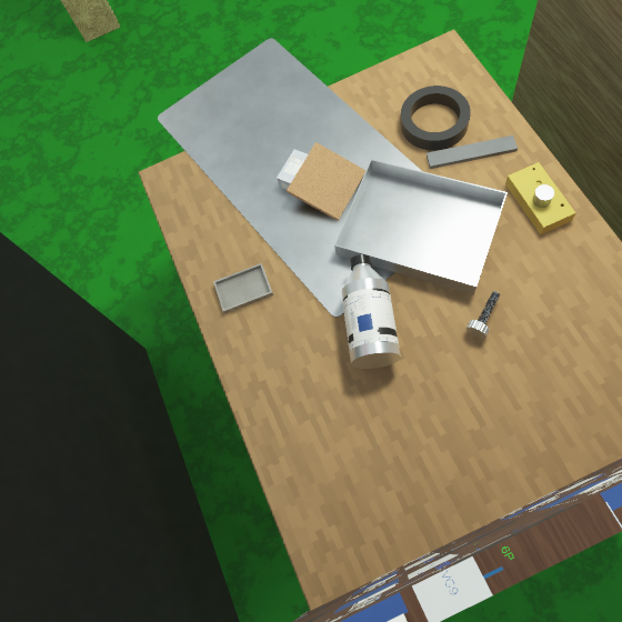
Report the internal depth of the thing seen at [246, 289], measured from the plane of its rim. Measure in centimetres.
0.8cm
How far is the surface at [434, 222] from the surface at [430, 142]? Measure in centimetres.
13.3cm
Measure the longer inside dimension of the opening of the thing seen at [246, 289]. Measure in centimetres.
7.2cm
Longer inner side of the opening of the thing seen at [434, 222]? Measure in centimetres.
20.3cm
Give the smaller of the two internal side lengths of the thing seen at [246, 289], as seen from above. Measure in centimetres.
4.7cm
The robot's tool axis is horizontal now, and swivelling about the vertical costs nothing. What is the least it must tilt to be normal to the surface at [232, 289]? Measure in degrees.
90 deg
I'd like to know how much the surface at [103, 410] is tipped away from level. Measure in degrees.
90 deg
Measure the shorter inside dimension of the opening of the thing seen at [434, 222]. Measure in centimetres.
15.2cm
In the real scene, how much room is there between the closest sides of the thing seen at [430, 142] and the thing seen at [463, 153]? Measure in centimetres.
0.6cm
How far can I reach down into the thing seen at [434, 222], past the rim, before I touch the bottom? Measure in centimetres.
2.8cm
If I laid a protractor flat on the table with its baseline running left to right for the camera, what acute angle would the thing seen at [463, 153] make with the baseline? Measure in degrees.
8 deg
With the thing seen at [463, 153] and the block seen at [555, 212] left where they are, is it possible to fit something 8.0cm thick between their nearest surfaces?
no
